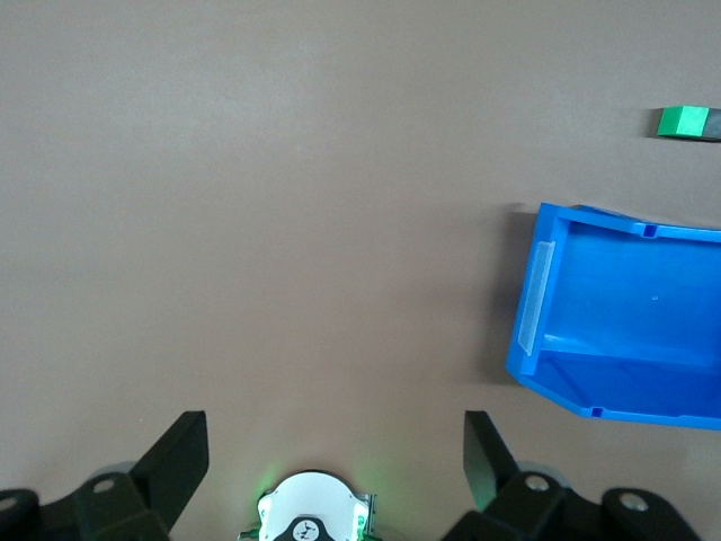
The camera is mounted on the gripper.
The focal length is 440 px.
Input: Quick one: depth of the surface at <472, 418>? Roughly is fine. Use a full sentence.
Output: From the lens, the surface at <472, 418> is about 0.15 metres away.
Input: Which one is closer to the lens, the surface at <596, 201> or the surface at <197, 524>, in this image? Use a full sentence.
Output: Measured from the camera, the closer of the surface at <596, 201> and the surface at <197, 524> is the surface at <596, 201>.
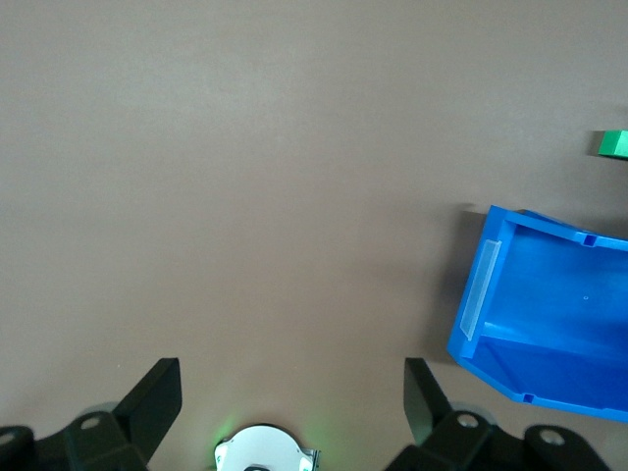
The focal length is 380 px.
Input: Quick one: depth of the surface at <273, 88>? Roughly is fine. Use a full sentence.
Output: From the lens, the surface at <273, 88> is about 0.57 metres away.
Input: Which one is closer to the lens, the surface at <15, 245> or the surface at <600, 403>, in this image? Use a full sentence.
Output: Measured from the camera, the closer of the surface at <15, 245> and the surface at <600, 403> is the surface at <600, 403>.
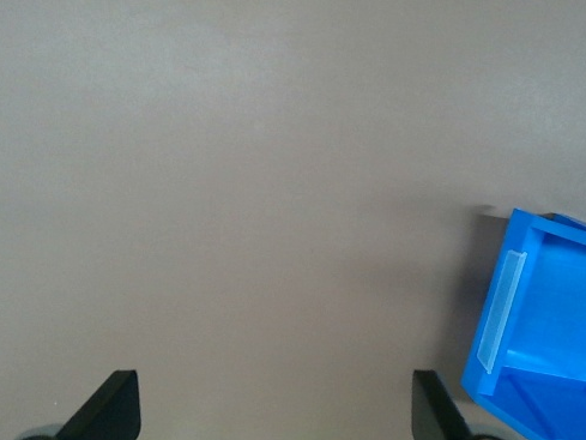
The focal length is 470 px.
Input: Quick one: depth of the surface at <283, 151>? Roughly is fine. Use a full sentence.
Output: From the lens, the surface at <283, 151> is about 0.60 metres away.
